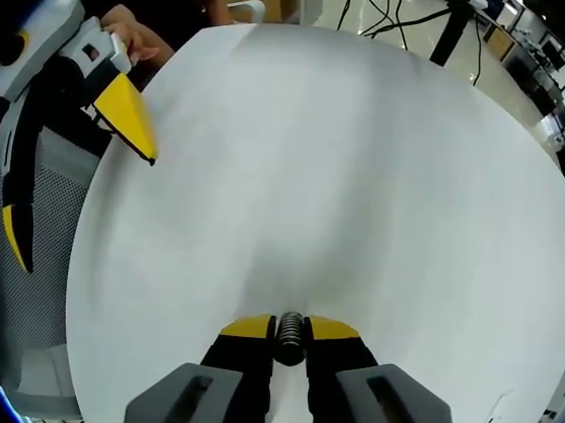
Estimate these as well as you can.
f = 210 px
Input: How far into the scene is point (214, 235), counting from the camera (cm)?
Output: 14.9 cm
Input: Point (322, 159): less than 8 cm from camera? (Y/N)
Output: N
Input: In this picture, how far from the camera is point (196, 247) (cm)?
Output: 14.7 cm
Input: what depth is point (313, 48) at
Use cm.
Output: 20.7 cm
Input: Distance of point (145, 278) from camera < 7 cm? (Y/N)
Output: N
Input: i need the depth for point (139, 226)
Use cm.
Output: 15.5 cm
